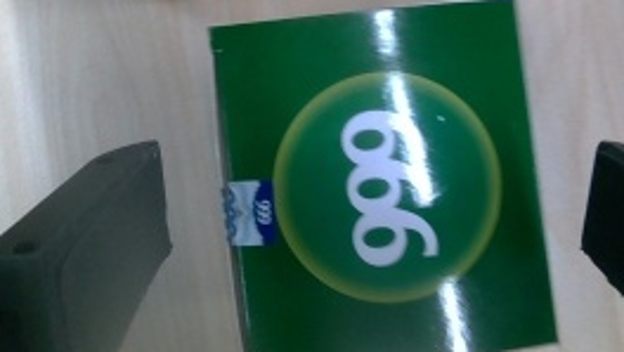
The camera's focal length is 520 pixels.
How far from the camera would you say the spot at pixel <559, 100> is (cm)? 19.4 centimetres
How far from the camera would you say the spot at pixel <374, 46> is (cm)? 12.0 centimetres
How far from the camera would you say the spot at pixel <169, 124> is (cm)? 19.7 centimetres
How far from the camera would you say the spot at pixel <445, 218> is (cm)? 12.2 centimetres
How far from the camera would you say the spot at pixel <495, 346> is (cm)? 12.3 centimetres
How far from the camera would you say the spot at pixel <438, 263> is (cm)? 12.2 centimetres
